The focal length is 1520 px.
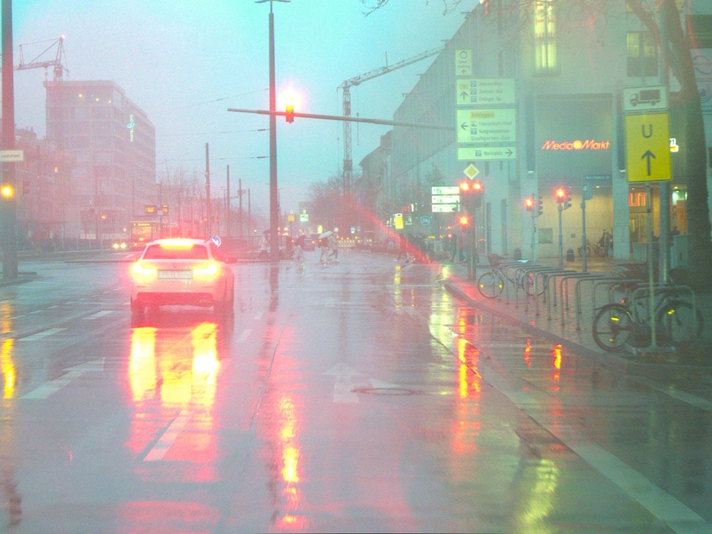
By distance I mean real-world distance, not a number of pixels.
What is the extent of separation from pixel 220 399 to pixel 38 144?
24032 millimetres

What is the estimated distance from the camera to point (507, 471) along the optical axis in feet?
168

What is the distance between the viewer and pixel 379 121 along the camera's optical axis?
51144 mm

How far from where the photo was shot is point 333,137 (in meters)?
51.2

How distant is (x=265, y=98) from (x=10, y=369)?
1232 cm

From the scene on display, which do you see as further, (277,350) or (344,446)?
(344,446)

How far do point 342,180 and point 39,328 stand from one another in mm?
11217

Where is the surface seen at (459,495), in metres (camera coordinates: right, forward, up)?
(3.47, 51.18, -7.60)

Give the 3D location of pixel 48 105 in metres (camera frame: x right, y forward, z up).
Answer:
(-10.22, 50.69, 5.32)

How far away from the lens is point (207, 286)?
1141 inches

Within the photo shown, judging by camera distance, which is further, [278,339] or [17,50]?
[17,50]

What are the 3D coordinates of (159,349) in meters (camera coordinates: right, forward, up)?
(-3.72, 28.97, -1.57)

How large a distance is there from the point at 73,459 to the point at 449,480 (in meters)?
12.6

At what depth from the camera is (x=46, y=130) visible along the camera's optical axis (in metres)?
50.7

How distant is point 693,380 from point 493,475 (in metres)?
33.7

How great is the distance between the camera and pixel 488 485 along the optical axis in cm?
5118

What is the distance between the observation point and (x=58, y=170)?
50884mm

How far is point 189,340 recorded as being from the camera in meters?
29.1

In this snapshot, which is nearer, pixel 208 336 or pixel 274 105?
pixel 208 336

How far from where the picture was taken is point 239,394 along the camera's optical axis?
1144 inches

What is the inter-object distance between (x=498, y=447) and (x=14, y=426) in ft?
52.9
